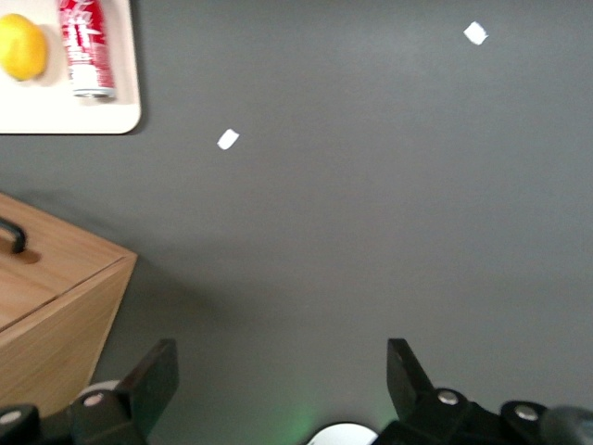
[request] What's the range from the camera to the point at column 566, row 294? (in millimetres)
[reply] About 577 mm.
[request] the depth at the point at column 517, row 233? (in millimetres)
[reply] About 555 mm.
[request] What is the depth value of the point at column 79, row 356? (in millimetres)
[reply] About 515 mm.
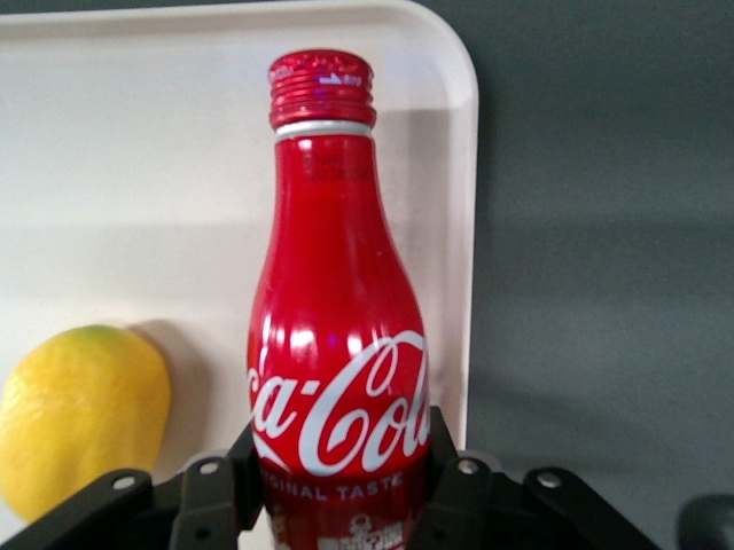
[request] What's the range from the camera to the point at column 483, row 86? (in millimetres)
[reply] About 162 mm.
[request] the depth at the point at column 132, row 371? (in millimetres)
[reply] About 165 mm.
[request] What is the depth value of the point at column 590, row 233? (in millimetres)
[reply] About 166 mm.
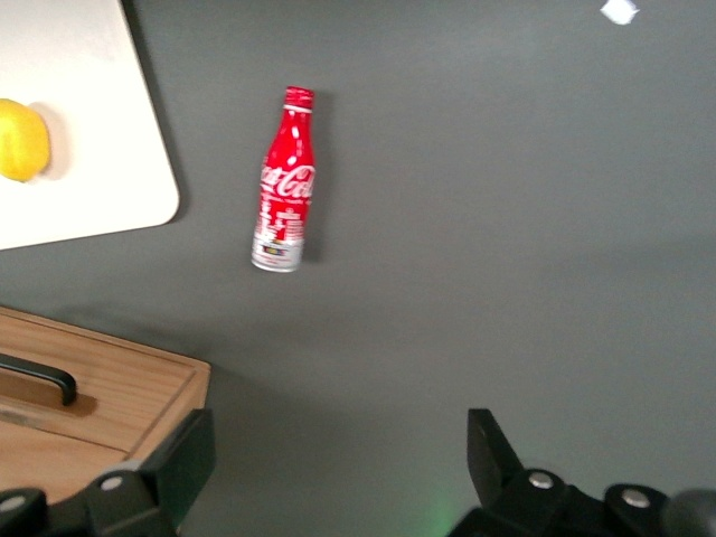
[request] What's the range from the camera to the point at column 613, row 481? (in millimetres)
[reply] About 601 mm.
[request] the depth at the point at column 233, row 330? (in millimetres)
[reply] About 541 mm.
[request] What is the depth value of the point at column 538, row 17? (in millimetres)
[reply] About 417 mm.
